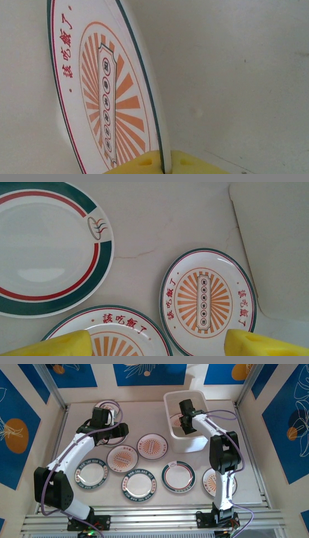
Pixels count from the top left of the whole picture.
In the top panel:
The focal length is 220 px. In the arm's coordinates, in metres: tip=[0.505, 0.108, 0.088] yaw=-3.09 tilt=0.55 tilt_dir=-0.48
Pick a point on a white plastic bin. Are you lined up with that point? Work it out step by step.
White plastic bin: at (255, 52)
Spot straight below the gripper: (211, 119)
Error right in the image ≈ 0.024 m
Error up in the image ≈ 0.045 m
Image right, in the arm's axes = (cos(yaw), sin(yaw)) = (cos(-3.09), sin(-3.09)) = (-0.999, -0.052)
Image up, in the arm's axes = (-sin(yaw), cos(yaw)) = (0.052, -0.999)
Move = error right × image right + error up × image up = 0.024 × (-0.999, -0.052) + 0.045 × (0.052, -0.999) = (-0.022, -0.046) m
Goal = tip + move = (0.505, 0.108) + (-0.022, -0.046) = (0.483, 0.062) m
Length of the move = √((-0.022)² + (-0.046)²) = 0.051 m
Lined up (within 0.02 m)? 0.051 ≥ 0.02, so no
